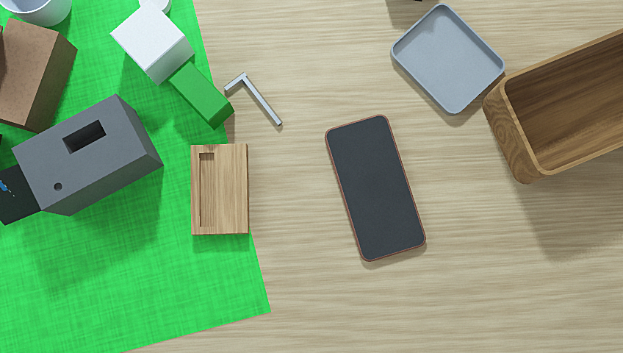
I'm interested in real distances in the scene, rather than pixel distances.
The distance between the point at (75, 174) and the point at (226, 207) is 5.7 inches.
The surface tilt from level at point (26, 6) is 0 deg.
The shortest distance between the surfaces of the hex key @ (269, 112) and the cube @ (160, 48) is 1.9 inches.
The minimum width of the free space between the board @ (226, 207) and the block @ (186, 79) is 0.7 inches.
